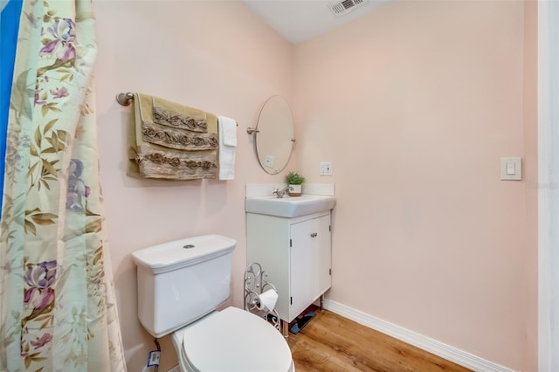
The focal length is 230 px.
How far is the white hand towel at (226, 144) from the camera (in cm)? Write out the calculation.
Edges: (227, 116), (228, 180)
Real size ≈ 39.6 cm
Apparent size = sqrt((228 - 227)^2 + (180 - 116)^2) = 64 px
Distance = focal length * real size / apparent size = 230 * 39.6 / 64 = 142.3 cm
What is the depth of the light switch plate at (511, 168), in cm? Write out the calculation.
Edges: (511, 157), (511, 180)
Real size ≈ 12.2 cm
Apparent size = 180 - 157 = 23 px
Distance = focal length * real size / apparent size = 230 * 12.2 / 23 = 122.0 cm
